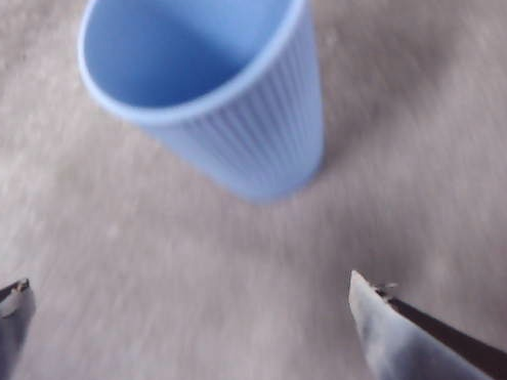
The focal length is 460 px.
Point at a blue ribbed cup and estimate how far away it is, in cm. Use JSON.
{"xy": [196, 48], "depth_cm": 20.7}
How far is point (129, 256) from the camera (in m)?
0.253
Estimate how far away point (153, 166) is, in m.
0.269
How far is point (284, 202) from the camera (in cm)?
22.9
